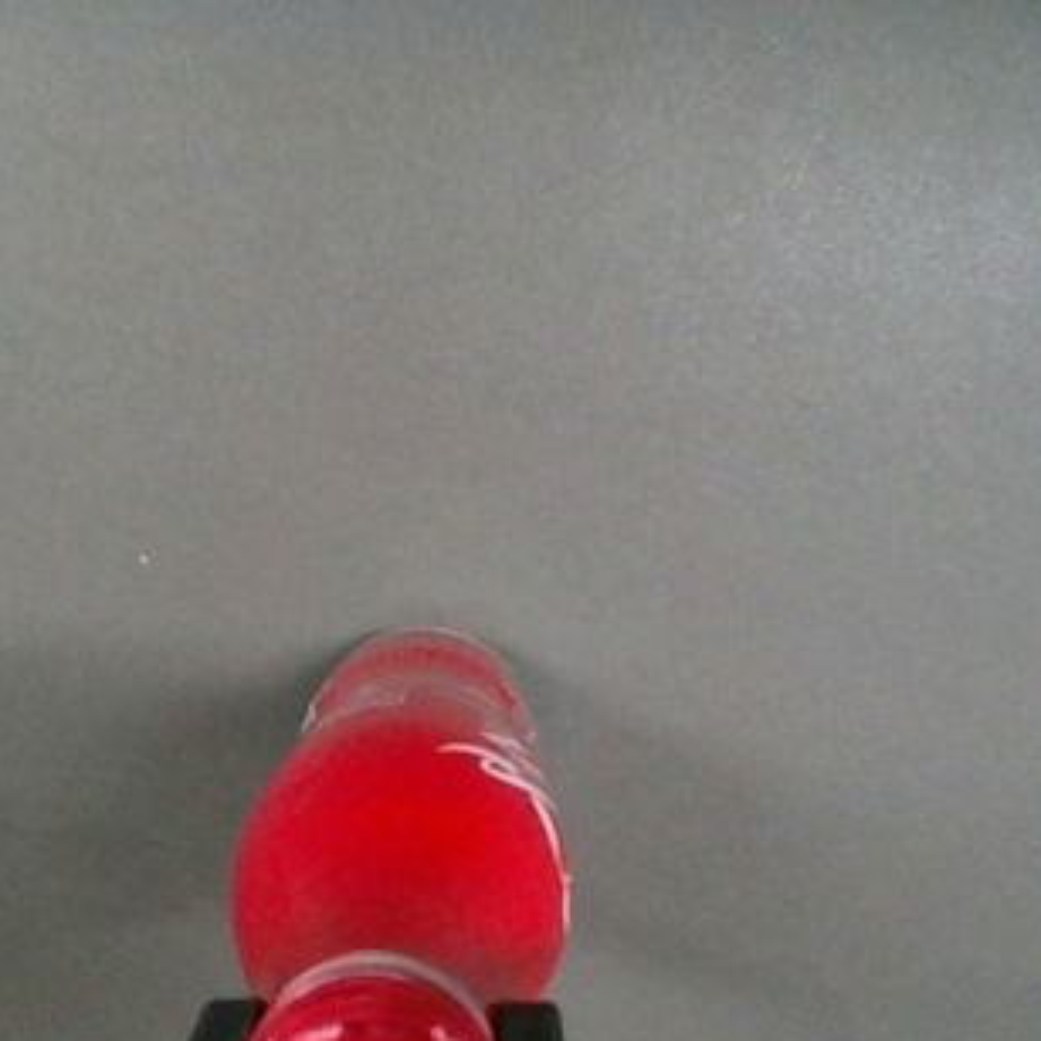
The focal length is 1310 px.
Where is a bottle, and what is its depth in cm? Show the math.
Position in the image: (405, 859)
Edge pixels: (243, 959), (555, 967)
Size in the image = √((555 - 243)² + (967 - 959)²) = 312 px
True size ≈ 4.3 cm
Depth = focal length × true size / size in the image = 1310 × 4.3 / 312 = 18.1 cm
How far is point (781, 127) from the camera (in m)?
0.30
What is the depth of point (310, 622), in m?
0.31
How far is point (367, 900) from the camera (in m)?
0.17
